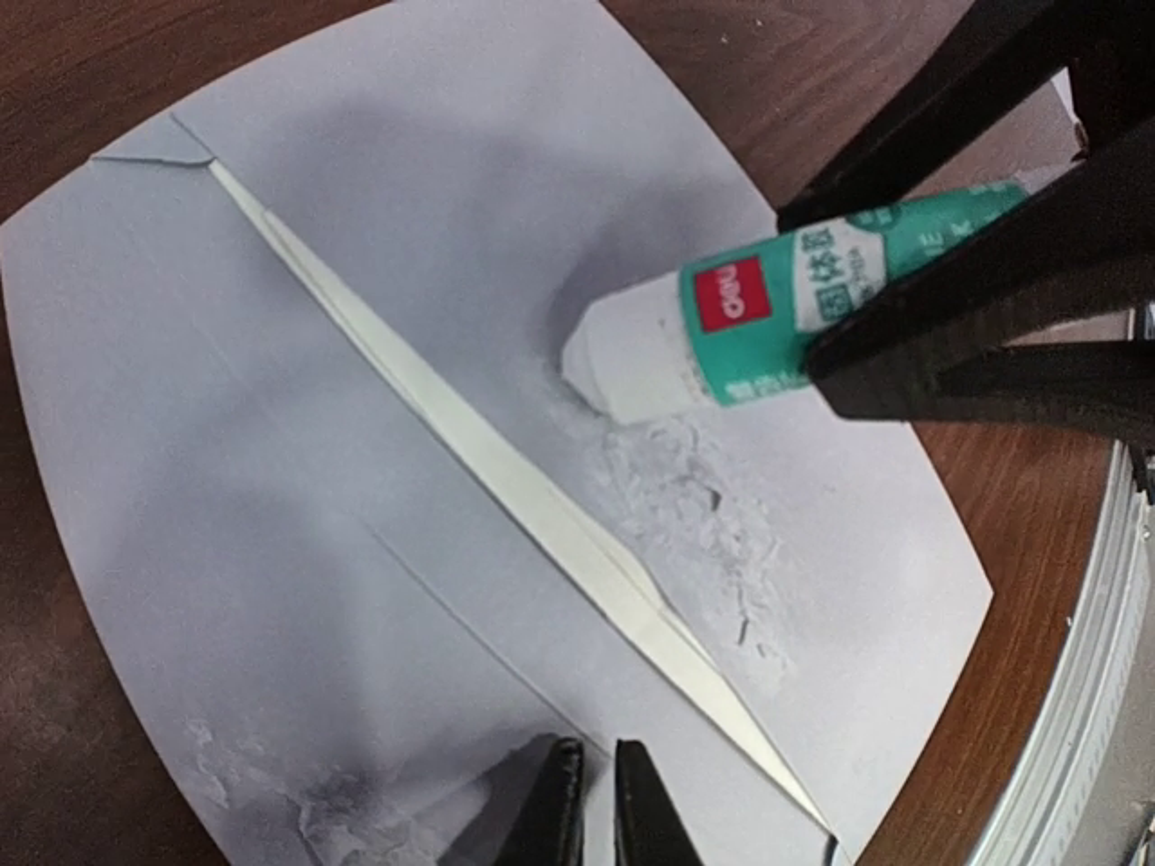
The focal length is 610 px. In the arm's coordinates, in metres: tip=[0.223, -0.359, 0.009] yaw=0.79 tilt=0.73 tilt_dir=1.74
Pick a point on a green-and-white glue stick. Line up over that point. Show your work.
Green-and-white glue stick: pixel (715, 332)
Going straight down, the gripper lands at: (590, 759)
Gap right in the picture: about 0.003 m
Gap up in the picture: about 0.066 m
Picture right, in the arm's axes = (cos(yaw), sin(yaw)) = (cos(0.79), sin(0.79)) = (0.704, 0.710)
Picture up, in the arm's axes = (-sin(yaw), cos(yaw)) = (-0.710, 0.704)
Move = gap right * picture right + gap up * picture up = 0.003 * (0.704, 0.710) + 0.066 * (-0.710, 0.704) = (-0.045, 0.049) m
Target = tip + move = (0.223, -0.359) + (-0.045, 0.049) = (0.178, -0.310) m
Length of the move = sqrt((-0.045)^2 + 0.049^2) = 0.067 m
Lined up before moving (within 0.02 m)? 0.067 >= 0.02, so no
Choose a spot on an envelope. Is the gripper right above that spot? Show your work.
Envelope: pixel (351, 654)
Going straight down, the gripper lands at: (590, 759)
Gap right in the picture: about -0.039 m
Gap up in the picture: about 0.021 m
Picture right, in the arm's axes = (cos(yaw), sin(yaw)) = (cos(0.79), sin(0.79)) = (0.704, 0.710)
Picture up, in the arm's axes = (-sin(yaw), cos(yaw)) = (-0.710, 0.704)
Move = gap right * picture right + gap up * picture up = -0.039 * (0.704, 0.710) + 0.021 * (-0.710, 0.704) = (-0.042, -0.013) m
Target = tip + move = (0.223, -0.359) + (-0.042, -0.013) = (0.181, -0.372) m
Length of the move = sqrt((-0.042)^2 + (-0.013)^2) = 0.044 m
Lined up (within 0.02 m)? 0.044 >= 0.02, so no
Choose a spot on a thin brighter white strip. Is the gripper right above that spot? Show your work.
Thin brighter white strip: pixel (616, 581)
Going straight down, the gripper lands at: (590, 759)
Gap right in the picture: about 0.005 m
Gap up in the picture: about 0.032 m
Picture right, in the arm's axes = (cos(yaw), sin(yaw)) = (cos(0.79), sin(0.79)) = (0.704, 0.710)
Picture up, in the arm's axes = (-sin(yaw), cos(yaw)) = (-0.710, 0.704)
Move = gap right * picture right + gap up * picture up = 0.005 * (0.704, 0.710) + 0.032 * (-0.710, 0.704) = (-0.019, 0.026) m
Target = tip + move = (0.223, -0.359) + (-0.019, 0.026) = (0.204, -0.333) m
Length of the move = sqrt((-0.019)^2 + 0.026^2) = 0.032 m
Lined up (within 0.02 m)? 0.032 >= 0.02, so no
